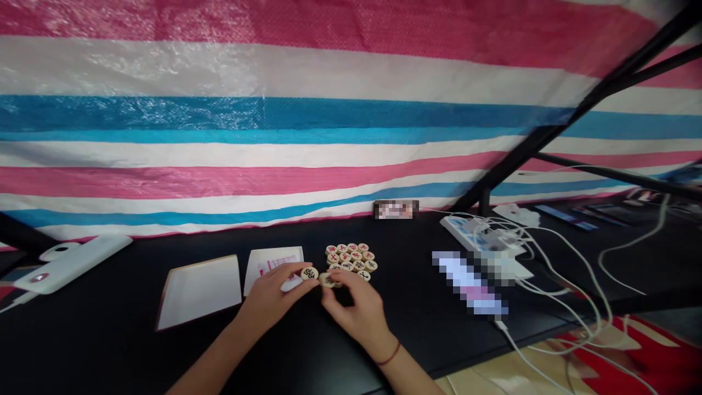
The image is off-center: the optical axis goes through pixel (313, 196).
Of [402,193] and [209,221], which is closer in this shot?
[209,221]

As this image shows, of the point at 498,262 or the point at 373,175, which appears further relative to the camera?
the point at 498,262

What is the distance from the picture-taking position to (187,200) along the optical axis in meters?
0.319

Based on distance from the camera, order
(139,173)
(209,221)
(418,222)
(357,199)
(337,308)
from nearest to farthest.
(337,308)
(139,173)
(209,221)
(357,199)
(418,222)

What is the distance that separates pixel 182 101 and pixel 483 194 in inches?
30.90

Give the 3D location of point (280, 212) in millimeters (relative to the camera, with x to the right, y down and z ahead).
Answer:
(-75, 48, 398)

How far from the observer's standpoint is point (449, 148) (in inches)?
14.50

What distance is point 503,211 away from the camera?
643 mm

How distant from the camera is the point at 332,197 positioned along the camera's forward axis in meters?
0.398

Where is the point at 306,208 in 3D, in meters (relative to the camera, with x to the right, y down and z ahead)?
(-0.016, 0.039, 0.416)

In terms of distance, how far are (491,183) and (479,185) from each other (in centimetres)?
2.9

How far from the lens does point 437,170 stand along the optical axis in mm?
444

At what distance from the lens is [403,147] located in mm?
314

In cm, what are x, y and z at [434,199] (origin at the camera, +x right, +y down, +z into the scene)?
(40.5, 1.4, 57.6)

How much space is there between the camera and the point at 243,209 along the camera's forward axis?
0.352 metres

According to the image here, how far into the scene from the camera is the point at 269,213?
390mm

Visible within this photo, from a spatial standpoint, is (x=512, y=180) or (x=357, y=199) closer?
(x=357, y=199)

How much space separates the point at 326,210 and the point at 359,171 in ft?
0.701

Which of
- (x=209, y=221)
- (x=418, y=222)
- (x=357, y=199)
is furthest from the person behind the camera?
(x=418, y=222)

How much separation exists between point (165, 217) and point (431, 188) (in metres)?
0.692

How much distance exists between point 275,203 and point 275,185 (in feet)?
0.186

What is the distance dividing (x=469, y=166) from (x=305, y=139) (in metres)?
0.490

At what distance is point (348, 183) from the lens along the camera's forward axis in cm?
36.8
